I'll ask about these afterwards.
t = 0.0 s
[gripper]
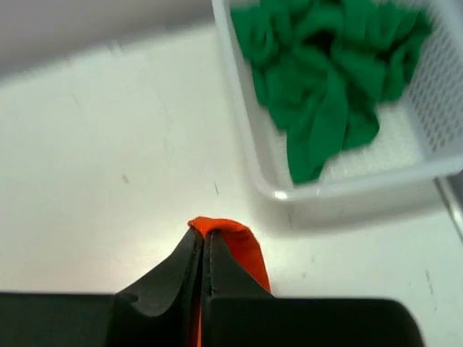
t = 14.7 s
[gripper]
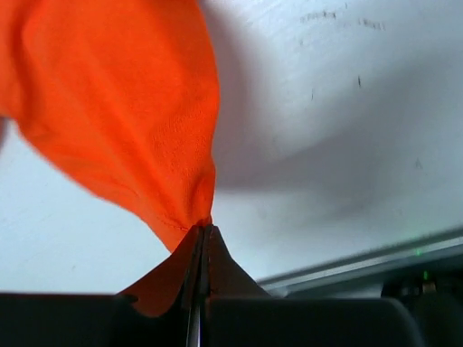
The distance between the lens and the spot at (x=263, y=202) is 8.7 inches.
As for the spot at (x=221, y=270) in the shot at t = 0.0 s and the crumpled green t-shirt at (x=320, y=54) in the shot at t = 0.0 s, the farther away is the crumpled green t-shirt at (x=320, y=54) in the shot at t = 0.0 s.
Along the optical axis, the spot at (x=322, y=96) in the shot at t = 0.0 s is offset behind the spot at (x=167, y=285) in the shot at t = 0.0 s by 14.5 inches.
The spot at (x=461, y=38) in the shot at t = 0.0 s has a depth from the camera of 15.9 inches.
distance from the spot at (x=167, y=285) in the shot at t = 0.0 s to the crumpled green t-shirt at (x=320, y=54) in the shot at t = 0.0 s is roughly 17.0 inches
